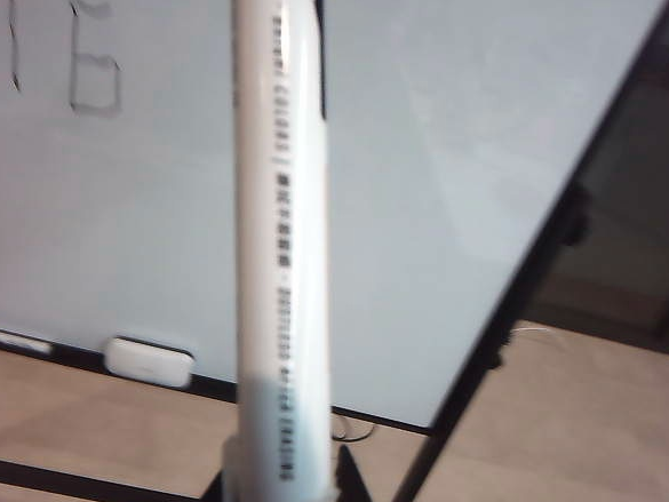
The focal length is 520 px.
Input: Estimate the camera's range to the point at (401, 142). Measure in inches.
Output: It's roughly 25.1 in from the lens.
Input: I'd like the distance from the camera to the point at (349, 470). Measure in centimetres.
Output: 8.8 cm.
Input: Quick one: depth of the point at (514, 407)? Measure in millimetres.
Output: Maybe 2025 mm.
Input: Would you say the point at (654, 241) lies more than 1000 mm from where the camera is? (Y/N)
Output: Y
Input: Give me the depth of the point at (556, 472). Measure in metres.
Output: Maybe 1.807 m.
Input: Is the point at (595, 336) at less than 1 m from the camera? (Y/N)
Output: N
